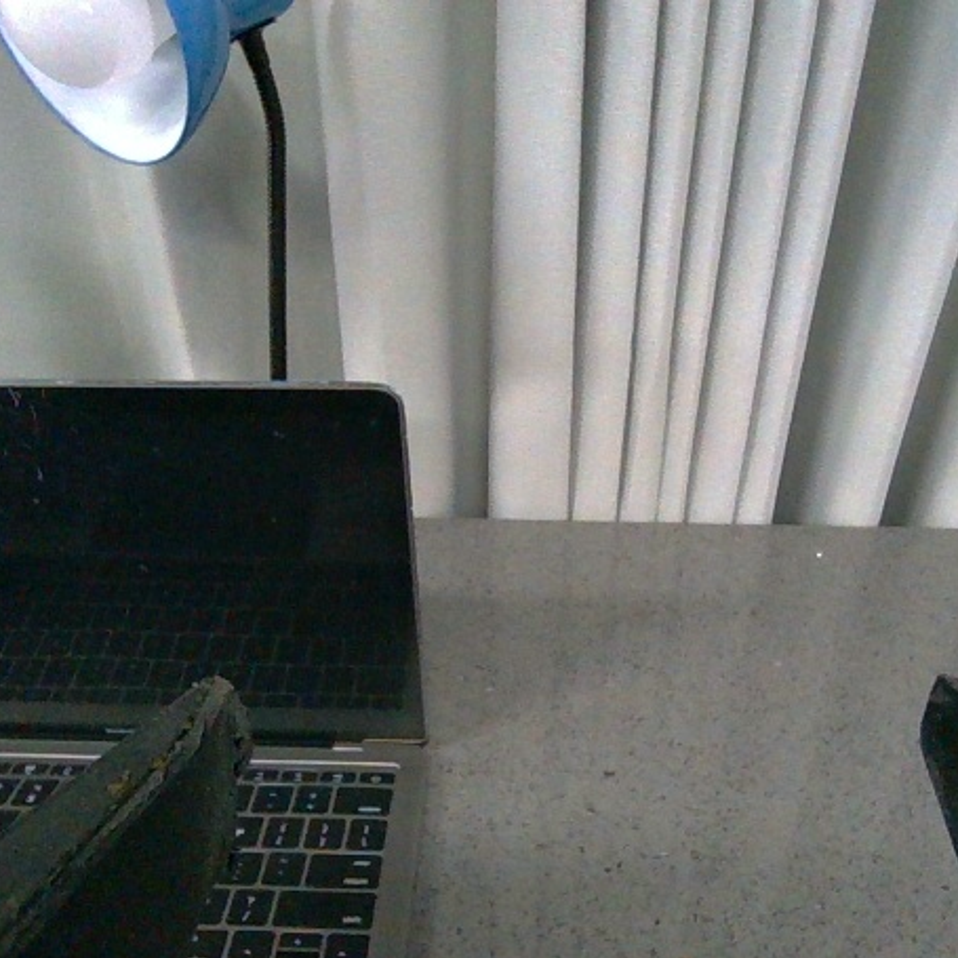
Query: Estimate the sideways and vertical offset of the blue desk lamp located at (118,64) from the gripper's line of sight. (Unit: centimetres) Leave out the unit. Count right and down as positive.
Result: (-16.7, -5.9)
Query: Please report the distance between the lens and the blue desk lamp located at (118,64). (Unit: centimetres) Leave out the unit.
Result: 34.5
